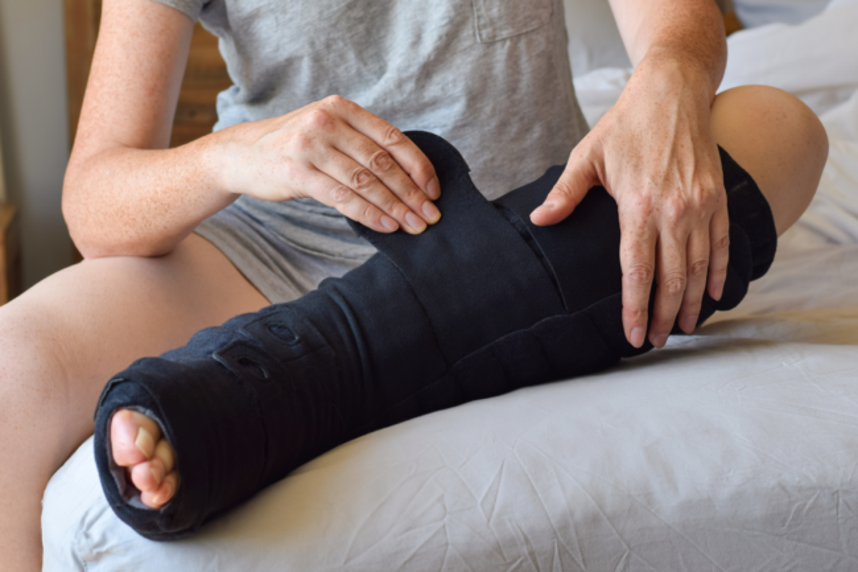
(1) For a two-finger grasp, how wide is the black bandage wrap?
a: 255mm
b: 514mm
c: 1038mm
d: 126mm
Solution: d
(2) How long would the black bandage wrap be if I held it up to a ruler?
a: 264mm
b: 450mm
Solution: b
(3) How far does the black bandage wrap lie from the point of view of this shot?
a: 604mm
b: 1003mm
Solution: a
